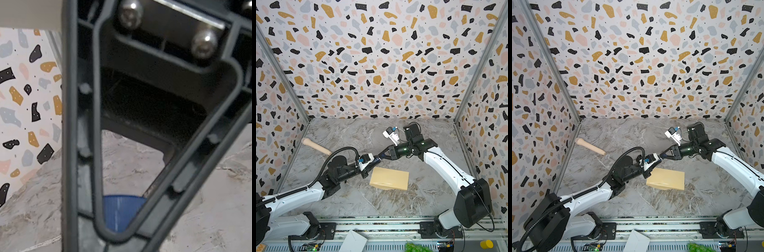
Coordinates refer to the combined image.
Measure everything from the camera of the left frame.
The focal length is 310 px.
(1) How far does the camera sit from the spot at pixel <128, 207>? Round it.
Solution: 3 inches.
(2) What distance separates the spot at pixel <168, 10> from the camera? Round it.
Solution: 3 inches.
(3) Not the pixel distance, the real one: how far is the spot at pixel <29, 122> from the spot at pixel <176, 58>? Round it.
Solution: 27 inches.
(4) Report the point-to-point distance between the spot at pixel <242, 1> and the spot at pixel <3, 175>. Round it.
Solution: 26 inches.
(5) Work out how far the spot at pixel <29, 122> is from the camera's viewpoint. Round it.
Solution: 29 inches.
(6) What's the camera depth reading for the spot at pixel <242, 1>? Round it.
Solution: 4 inches.
(7) Less than 1 inch between the lens and the spot at pixel <176, 58>? (Y/N)
Solution: N.
(8) Is the spot at pixel <3, 175> nearer to the camera than the spot at pixel <56, 76>, or the other way round?
Solution: The spot at pixel <3, 175>.
